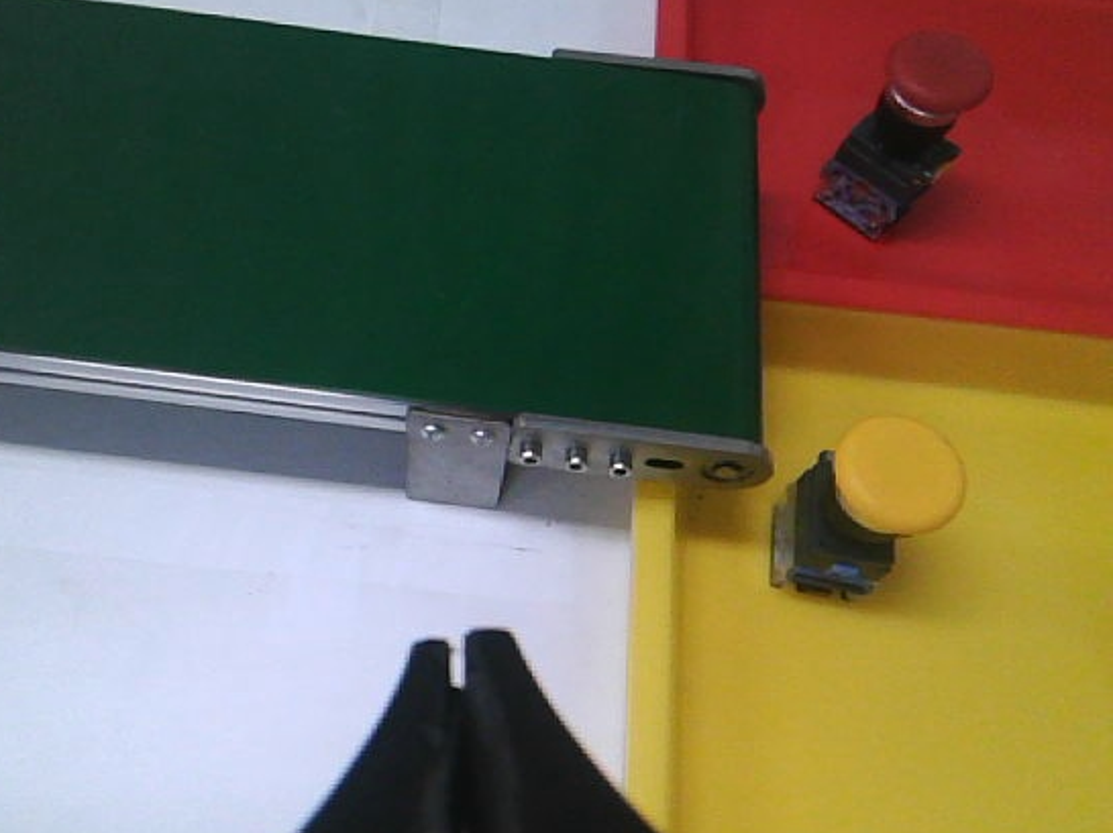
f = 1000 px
In reality, the yellow button is 3.7 cm wide.
Relative to the camera, the yellow tray at (883, 764) sits at a depth of 33.2 cm.
Checking the red tray at (1005, 245) against the yellow button, the farther from the camera turns out to be the red tray.
